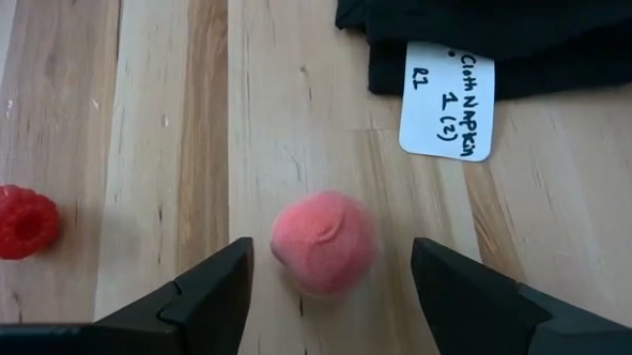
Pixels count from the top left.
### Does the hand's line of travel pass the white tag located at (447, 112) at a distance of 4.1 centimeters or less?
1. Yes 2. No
2.

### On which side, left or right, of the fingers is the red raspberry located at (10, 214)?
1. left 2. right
1.

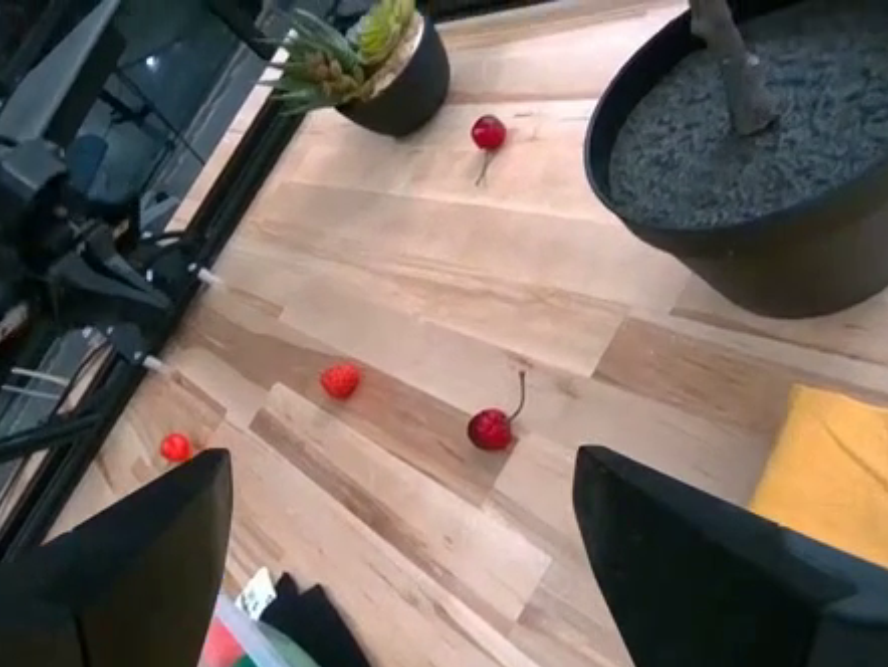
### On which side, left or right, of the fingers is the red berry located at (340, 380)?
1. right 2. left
2.

